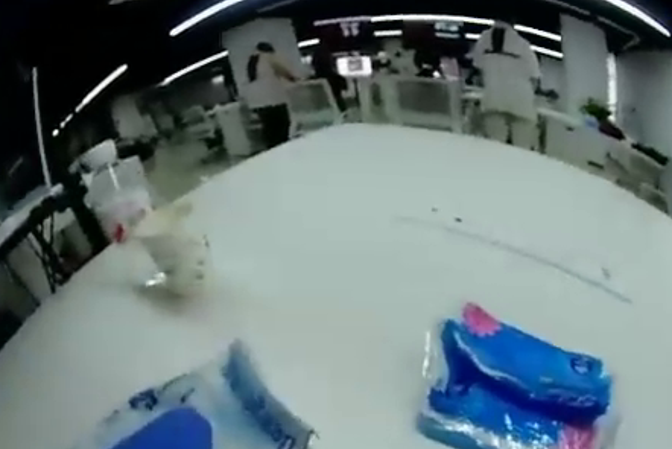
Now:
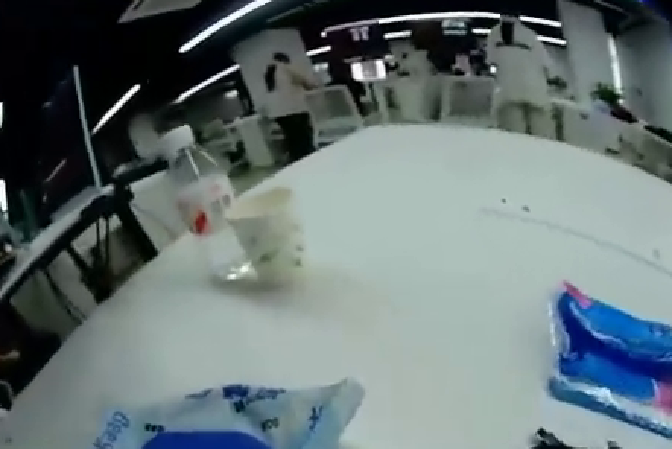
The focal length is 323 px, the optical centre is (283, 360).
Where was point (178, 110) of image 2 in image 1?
[162, 92]
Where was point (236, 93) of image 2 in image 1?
[222, 79]
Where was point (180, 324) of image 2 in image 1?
[100, 329]
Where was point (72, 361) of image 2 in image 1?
[16, 355]
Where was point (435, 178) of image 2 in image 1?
[373, 185]
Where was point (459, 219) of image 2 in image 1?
[380, 231]
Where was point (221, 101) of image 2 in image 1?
[207, 85]
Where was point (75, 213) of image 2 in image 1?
[26, 211]
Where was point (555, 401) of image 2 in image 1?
[422, 438]
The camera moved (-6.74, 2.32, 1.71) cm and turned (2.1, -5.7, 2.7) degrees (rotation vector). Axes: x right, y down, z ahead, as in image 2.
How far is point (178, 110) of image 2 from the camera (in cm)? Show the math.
Same point in image 1: (162, 92)
Lens distortion: too large to triangulate
Depth: about 363.4 cm
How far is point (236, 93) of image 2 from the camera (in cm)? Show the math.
Same point in image 1: (222, 79)
Lens distortion: too large to triangulate
Depth: about 331.3 cm
